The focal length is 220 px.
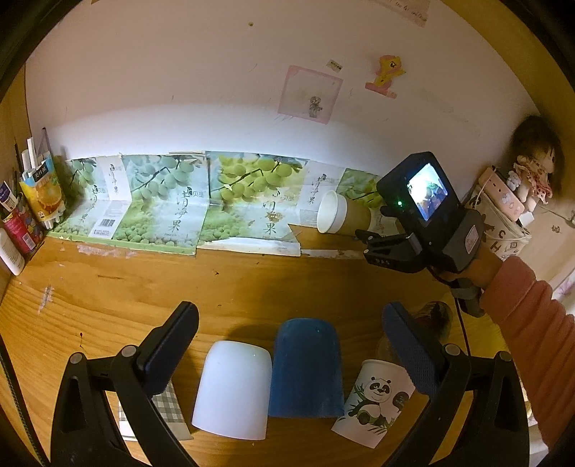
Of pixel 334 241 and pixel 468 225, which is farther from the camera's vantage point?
pixel 334 241

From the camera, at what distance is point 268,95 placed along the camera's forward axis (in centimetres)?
24.0

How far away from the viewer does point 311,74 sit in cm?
22.1

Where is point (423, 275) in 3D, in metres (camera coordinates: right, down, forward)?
(0.252, 0.066, 0.352)

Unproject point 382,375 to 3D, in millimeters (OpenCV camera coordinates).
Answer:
(90, 130, 168)

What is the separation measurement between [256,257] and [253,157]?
0.15 m

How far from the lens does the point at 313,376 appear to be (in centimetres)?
16.5

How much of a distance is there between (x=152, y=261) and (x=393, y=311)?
297 mm

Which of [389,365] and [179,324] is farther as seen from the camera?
[389,365]

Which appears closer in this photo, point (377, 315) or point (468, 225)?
point (468, 225)

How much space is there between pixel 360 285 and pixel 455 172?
0.30 m

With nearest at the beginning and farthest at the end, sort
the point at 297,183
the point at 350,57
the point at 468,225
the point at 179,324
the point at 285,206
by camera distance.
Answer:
the point at 179,324 < the point at 468,225 < the point at 350,57 < the point at 297,183 < the point at 285,206

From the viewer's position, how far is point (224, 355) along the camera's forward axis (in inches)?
6.61

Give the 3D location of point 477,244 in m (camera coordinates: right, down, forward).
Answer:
(0.190, 0.005, 0.162)

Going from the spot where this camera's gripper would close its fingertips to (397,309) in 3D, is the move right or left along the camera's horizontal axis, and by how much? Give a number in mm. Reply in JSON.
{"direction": "right", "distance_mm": 53}

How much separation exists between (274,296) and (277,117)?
238mm

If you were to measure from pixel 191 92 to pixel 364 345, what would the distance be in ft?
1.31

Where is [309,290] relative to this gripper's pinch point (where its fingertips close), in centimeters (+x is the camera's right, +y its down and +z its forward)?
(2.9, 3.4, 16.2)

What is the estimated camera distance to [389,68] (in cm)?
20.3

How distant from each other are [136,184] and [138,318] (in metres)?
0.23

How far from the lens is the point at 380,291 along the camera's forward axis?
1.019ft

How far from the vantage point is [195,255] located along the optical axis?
29.0cm

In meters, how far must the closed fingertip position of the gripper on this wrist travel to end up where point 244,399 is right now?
0.10

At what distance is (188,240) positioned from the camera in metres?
0.30

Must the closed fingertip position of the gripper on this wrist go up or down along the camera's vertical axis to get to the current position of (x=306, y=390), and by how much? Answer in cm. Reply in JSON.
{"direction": "down", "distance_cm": 9.3}

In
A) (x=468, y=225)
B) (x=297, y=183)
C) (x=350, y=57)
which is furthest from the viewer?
(x=297, y=183)

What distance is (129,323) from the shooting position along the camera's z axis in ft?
0.67
